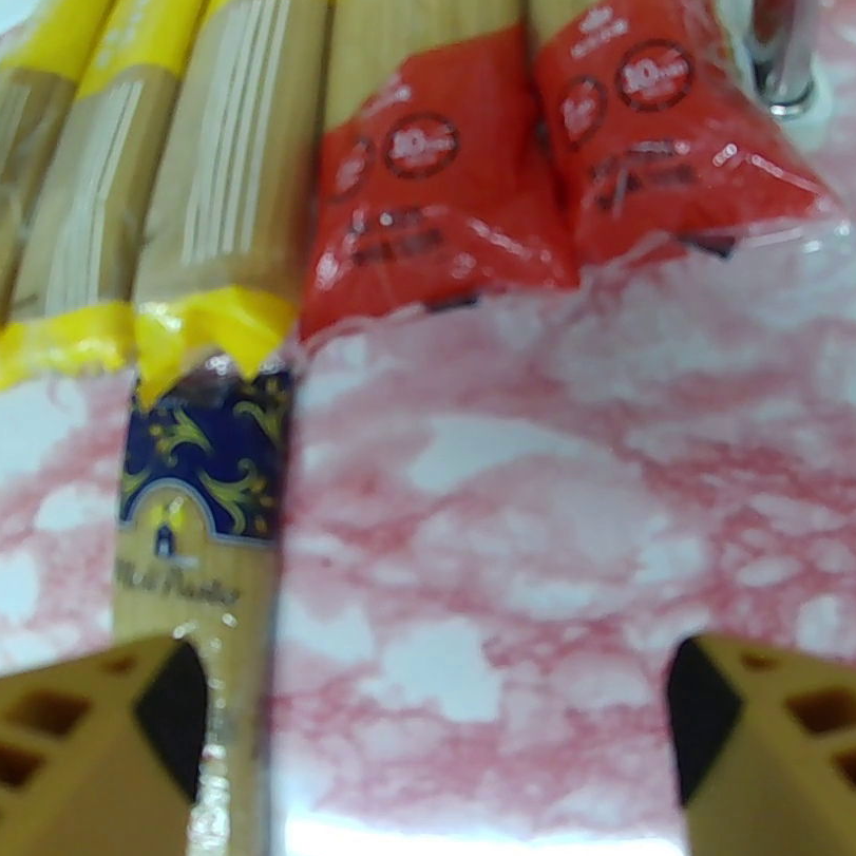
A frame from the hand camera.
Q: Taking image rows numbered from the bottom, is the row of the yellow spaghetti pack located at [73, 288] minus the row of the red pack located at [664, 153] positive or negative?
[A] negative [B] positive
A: A
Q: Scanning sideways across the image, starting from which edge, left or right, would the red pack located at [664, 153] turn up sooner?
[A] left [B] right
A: B
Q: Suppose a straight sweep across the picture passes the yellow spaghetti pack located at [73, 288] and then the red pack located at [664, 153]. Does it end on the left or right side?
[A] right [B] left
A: A
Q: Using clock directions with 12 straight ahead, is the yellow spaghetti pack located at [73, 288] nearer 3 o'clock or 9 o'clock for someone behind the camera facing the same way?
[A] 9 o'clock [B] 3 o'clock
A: A
